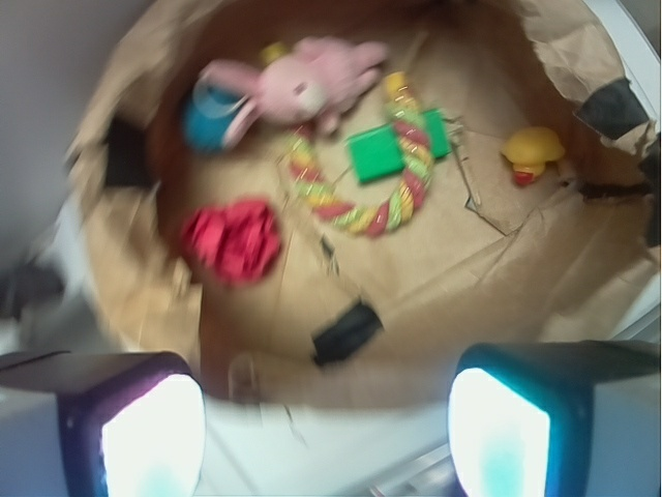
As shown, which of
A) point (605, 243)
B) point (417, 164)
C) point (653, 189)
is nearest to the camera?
point (653, 189)

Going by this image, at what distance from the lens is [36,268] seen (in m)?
0.252

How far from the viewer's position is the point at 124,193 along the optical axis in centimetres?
15.4

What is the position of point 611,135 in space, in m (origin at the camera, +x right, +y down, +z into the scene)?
(0.110, -0.044, 0.116)

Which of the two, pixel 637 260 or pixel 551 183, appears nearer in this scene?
pixel 637 260

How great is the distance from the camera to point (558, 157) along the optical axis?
189mm

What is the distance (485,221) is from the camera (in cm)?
21.3

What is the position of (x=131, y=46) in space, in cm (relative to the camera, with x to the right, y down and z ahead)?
(-8.4, -9.5, 14.8)

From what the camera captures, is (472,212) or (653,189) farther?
(472,212)

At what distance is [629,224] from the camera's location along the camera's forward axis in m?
0.135

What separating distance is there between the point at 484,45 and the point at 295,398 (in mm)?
229

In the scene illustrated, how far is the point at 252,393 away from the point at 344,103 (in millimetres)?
170

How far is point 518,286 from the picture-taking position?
7.46 inches

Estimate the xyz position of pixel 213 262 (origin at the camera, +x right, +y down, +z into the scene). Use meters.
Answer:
(-0.062, 0.006, 0.210)

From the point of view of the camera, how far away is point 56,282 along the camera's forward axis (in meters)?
0.261

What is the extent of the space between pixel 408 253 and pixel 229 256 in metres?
0.114

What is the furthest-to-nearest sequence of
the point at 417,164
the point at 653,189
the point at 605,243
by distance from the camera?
the point at 417,164 → the point at 605,243 → the point at 653,189

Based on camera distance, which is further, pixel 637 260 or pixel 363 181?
pixel 363 181

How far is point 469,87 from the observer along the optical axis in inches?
8.25

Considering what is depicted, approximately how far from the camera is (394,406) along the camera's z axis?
0.431 ft

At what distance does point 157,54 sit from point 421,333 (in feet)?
0.662

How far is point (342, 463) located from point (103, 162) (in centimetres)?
23.8

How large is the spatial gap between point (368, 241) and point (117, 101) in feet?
0.520
